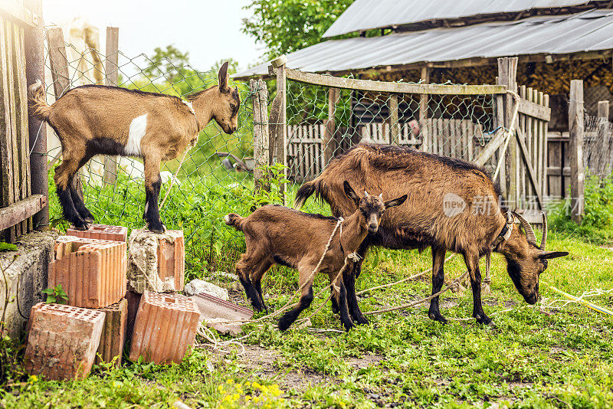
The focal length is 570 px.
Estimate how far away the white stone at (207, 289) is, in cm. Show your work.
Endpoints: (184, 286), (227, 292)
Real span ≈ 39.1 cm
Span in pixels = √((227 - 184)² + (292 - 286)²) = 43 px
Distance = focal length × real span / span in pixels = 570 × 39.1 / 43 = 518.3 cm
